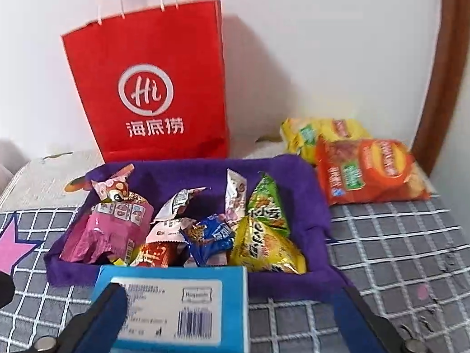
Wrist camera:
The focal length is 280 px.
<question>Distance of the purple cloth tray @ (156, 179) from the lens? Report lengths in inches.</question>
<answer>Somewhere near 17.2 in.</answer>
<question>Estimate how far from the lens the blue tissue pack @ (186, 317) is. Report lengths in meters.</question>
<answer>Roughly 0.232 m from the viewpoint.</answer>
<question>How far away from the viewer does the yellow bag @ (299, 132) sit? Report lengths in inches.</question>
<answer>17.9 in or so.</answer>
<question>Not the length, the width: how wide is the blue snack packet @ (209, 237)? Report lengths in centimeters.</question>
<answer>Roughly 5.4 cm.</answer>
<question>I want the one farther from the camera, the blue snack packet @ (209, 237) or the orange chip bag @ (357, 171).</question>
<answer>The farther one is the orange chip bag.</answer>
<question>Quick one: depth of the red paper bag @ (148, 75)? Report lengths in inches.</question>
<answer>It's 13.7 in away.</answer>
